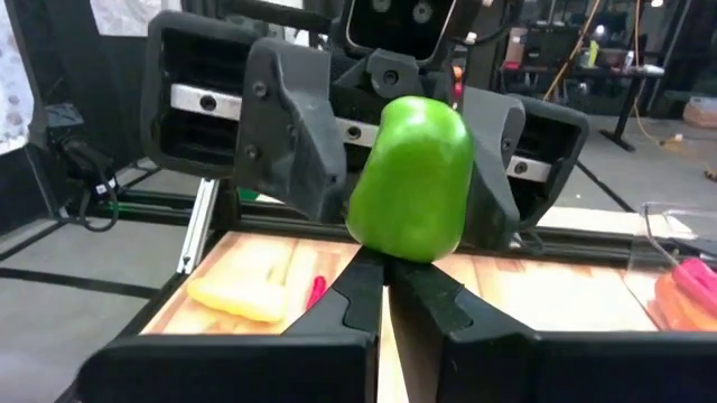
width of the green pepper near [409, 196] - 3 cm.
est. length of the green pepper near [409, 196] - 4 cm.
